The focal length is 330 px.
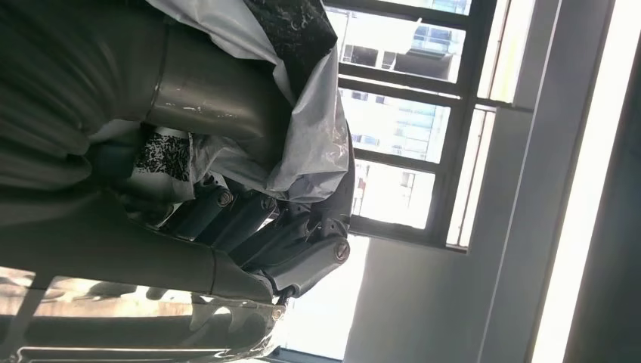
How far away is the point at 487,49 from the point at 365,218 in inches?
60.04

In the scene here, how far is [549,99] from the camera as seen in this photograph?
78.87 inches

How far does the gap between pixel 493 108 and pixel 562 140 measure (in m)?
0.486

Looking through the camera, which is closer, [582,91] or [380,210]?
[582,91]

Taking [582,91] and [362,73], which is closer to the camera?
[582,91]

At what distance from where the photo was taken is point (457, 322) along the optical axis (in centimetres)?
236.4

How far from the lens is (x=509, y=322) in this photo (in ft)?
6.748

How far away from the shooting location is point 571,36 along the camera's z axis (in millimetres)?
1970

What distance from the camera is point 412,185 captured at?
2.580 metres

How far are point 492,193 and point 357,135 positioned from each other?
1.090m

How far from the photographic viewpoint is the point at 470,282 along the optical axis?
7.662 ft

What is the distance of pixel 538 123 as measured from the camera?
2.018 metres

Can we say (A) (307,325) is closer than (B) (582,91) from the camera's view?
No

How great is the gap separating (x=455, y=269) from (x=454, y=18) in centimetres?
184.0

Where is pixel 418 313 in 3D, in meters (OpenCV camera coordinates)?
(0.748, 0.963, 2.444)

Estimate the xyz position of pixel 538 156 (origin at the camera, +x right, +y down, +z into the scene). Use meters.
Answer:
(1.368, -0.180, 2.012)

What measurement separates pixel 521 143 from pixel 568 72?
48.4 centimetres

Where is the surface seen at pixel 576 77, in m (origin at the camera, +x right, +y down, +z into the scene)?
(1.557, -0.656, 1.950)

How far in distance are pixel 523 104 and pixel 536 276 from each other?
1.108 metres

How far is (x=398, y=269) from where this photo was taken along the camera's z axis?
2.490 m

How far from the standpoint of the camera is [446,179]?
2434 millimetres
